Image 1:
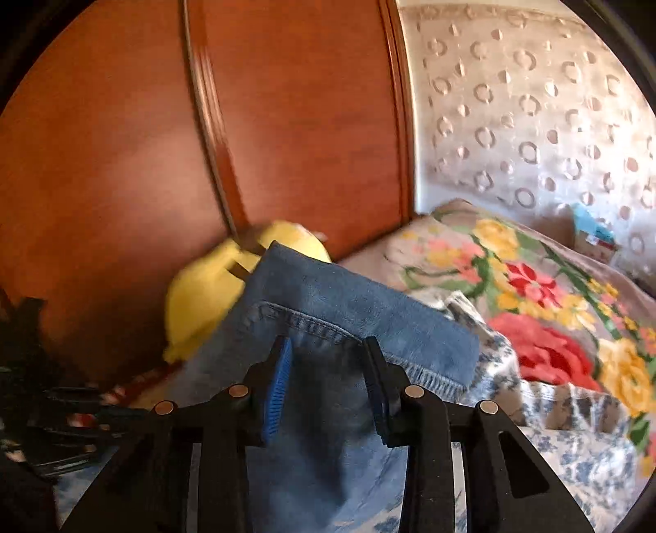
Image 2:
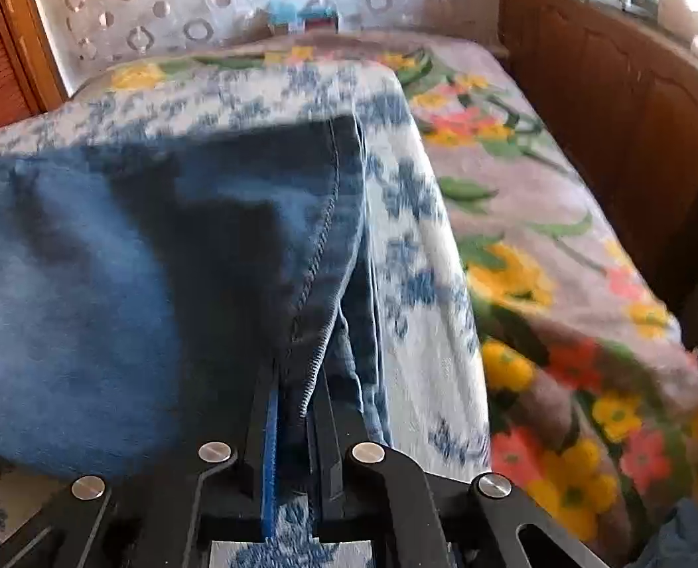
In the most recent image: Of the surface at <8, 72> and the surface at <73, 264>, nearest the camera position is the surface at <73, 264>.
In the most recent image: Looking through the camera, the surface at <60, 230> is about 21cm away.
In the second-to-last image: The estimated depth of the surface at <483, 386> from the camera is 43cm.
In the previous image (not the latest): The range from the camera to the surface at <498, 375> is 44cm.
